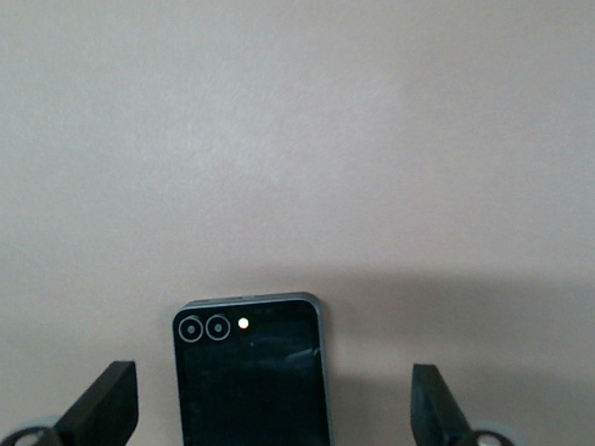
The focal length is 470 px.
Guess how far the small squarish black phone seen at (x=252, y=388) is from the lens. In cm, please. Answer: 22.8cm.
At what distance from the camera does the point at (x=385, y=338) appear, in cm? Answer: 23.8cm.
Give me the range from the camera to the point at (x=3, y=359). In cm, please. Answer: 25.8cm.
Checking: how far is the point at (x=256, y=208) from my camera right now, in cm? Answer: 24.2cm.
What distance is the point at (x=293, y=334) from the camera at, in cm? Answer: 22.6cm.
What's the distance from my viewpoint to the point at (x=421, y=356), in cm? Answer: 23.6cm.
